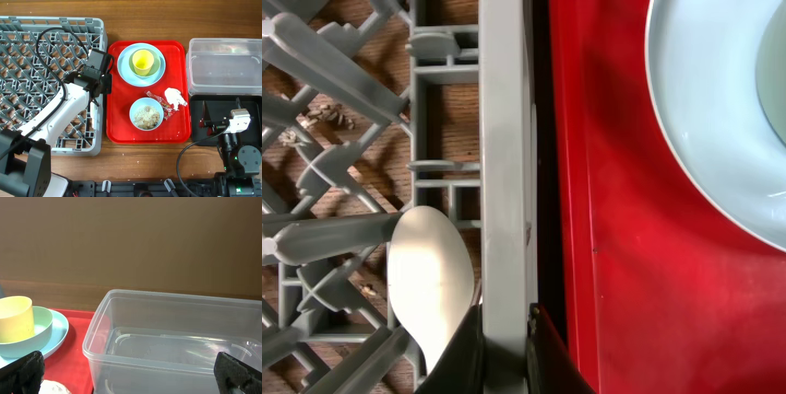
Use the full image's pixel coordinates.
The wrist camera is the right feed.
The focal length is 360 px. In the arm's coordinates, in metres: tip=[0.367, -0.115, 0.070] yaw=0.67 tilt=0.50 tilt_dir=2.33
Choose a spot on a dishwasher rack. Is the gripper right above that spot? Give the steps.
Dishwasher rack: pixel (504, 164)
Where the gripper would land: (507, 323)
Offset right in the image ≈ 0.001 m
Offset up in the image ≈ 0.040 m
Image right, in the arm's axes = (cos(yaw), sin(yaw)) = (cos(0.67), sin(0.67)) = (0.784, 0.621)
Image up, in the arm's axes = (-sin(yaw), cos(yaw)) = (-0.621, 0.784)
Move = offset right * image right + offset up * image up = 0.001 * (0.784, 0.621) + 0.040 * (-0.621, 0.784) = (-0.024, 0.032) m
New position = tip + move = (0.367, -0.115) + (-0.024, 0.032) = (0.343, -0.083) m
Distance to move = sqrt((-0.024)^2 + 0.032^2) = 0.040 m
Lined up (within 0.02 m)? 0.040 >= 0.02, so no
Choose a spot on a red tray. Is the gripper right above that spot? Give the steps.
Red tray: pixel (619, 273)
Where the gripper would land: (507, 323)
Offset right in the image ≈ 0.049 m
Offset up in the image ≈ 0.002 m
Image right, in the arm's axes = (cos(yaw), sin(yaw)) = (cos(0.67), sin(0.67)) = (0.784, 0.621)
Image up, in the arm's axes = (-sin(yaw), cos(yaw)) = (-0.621, 0.784)
Move = offset right * image right + offset up * image up = 0.049 * (0.784, 0.621) + 0.002 * (-0.621, 0.784) = (0.037, 0.032) m
New position = tip + move = (0.367, -0.115) + (0.037, 0.032) = (0.404, -0.083) m
Distance to move = sqrt(0.037^2 + 0.032^2) = 0.049 m
Lined up (within 0.02 m)? 0.049 >= 0.02, so no
